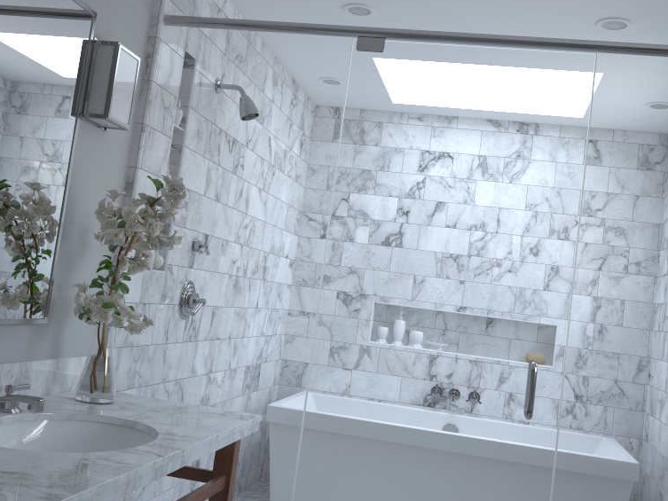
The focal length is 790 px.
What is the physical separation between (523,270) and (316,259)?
73.4 inches

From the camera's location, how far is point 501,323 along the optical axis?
6754 millimetres

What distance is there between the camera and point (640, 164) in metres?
7.36

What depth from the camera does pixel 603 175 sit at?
7317 millimetres

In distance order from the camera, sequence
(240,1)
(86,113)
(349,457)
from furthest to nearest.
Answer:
(349,457), (240,1), (86,113)

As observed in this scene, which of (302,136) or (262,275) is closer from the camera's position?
(262,275)

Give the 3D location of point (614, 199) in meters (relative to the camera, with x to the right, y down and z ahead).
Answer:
(2.58, -0.47, 7.20)

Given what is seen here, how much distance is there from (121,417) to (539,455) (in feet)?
12.9

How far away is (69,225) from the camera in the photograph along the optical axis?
8.22 feet

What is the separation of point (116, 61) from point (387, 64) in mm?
5410

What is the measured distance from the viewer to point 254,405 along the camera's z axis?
636 cm

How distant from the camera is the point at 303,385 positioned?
265 inches

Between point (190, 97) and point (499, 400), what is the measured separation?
3.58 meters

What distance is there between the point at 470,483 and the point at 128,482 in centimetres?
418

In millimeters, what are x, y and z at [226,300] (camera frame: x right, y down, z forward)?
(-838, 387, 6169)

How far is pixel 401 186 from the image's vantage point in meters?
7.44

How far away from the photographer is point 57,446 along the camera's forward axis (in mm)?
2166

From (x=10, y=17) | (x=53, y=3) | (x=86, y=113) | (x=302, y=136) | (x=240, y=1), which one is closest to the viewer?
(x=10, y=17)

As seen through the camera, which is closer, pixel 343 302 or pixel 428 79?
pixel 343 302

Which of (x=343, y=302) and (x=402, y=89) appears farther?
(x=402, y=89)

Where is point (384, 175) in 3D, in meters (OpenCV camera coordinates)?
(0.49, -0.72, 7.54)

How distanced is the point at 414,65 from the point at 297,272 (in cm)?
248

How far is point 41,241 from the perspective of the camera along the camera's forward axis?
2.32m
